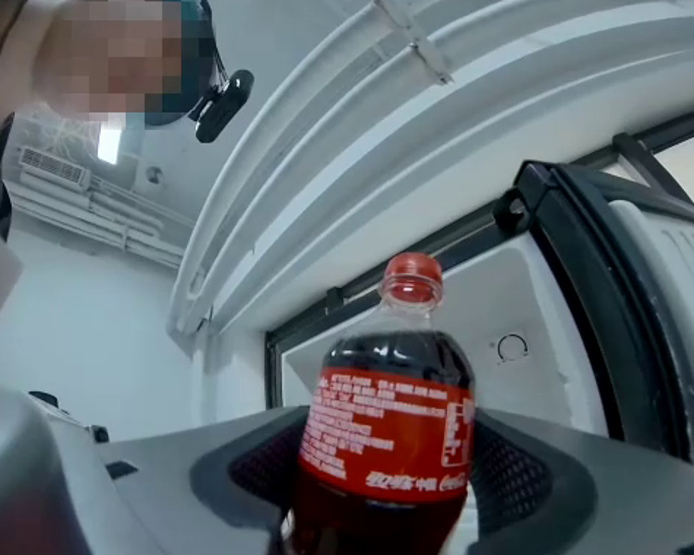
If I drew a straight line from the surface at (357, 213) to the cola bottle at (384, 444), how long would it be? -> 1029 millimeters
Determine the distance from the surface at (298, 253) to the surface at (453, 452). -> 1346 millimeters
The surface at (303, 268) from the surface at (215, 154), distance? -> 1784 millimeters
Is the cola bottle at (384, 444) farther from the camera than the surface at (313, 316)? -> no
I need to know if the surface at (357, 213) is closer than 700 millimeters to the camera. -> no
